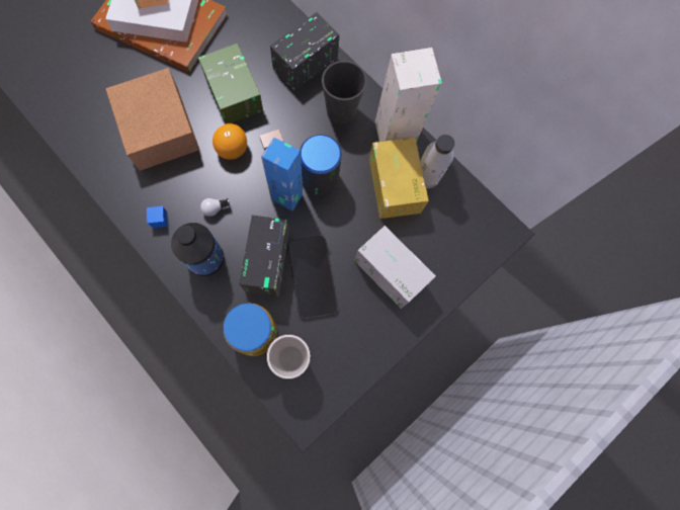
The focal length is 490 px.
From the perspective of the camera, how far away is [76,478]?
0.705 meters

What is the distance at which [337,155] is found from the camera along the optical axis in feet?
2.794

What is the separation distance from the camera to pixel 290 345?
862mm

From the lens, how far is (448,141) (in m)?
0.835

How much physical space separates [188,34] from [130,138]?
27.2cm

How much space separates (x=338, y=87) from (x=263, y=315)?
0.474m

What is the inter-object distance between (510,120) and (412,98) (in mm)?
358

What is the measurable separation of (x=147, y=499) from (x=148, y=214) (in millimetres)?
509

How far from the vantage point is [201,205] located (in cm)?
90.1

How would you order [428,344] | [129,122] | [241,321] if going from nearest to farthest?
[241,321] → [129,122] → [428,344]

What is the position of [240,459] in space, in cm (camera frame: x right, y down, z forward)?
(-28.4, 58.3, 138.9)

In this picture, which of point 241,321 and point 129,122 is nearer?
point 241,321

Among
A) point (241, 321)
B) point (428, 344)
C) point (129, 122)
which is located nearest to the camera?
point (241, 321)

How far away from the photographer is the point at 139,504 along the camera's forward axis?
813 millimetres

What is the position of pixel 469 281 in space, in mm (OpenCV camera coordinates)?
(236, 49, 923)

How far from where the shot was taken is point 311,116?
989 millimetres

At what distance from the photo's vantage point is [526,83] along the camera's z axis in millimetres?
959

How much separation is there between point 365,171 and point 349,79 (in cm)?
17.6

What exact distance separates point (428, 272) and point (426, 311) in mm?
95

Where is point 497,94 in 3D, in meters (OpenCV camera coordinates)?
(0.324, -0.332, 1.042)

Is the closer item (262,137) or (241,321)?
(241,321)

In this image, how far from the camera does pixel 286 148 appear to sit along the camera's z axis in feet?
2.510

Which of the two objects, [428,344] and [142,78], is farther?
[428,344]
